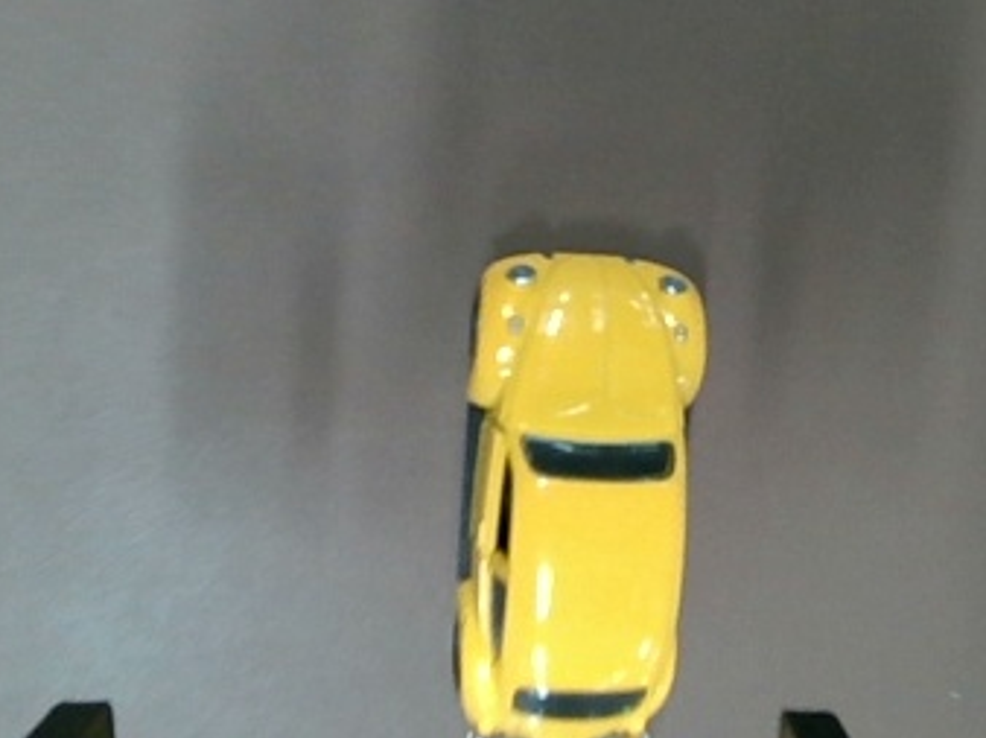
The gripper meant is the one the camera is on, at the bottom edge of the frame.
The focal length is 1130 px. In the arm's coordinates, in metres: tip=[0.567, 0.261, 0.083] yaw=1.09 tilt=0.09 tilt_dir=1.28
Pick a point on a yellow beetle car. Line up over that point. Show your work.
Yellow beetle car: pixel (587, 377)
Where the gripper would land: (445, 562)
Offset right in the image ≈ 0.027 m
Offset up in the image ≈ 0.044 m
Image right, in the arm's axes = (cos(yaw), sin(yaw)) = (cos(1.09), sin(1.09)) = (0.462, 0.887)
Image up, in the arm's axes = (-sin(yaw), cos(yaw)) = (-0.887, 0.462)
Move = offset right × image right + offset up × image up = 0.027 × (0.462, 0.887) + 0.044 × (-0.887, 0.462) = (-0.027, 0.044) m
New position = tip + move = (0.567, 0.261) + (-0.027, 0.044) = (0.540, 0.305) m
Length of the move = √((-0.027)² + 0.044²) = 0.052 m
Lined up already (within 0.02 m)? 0.052 ≥ 0.02, so no
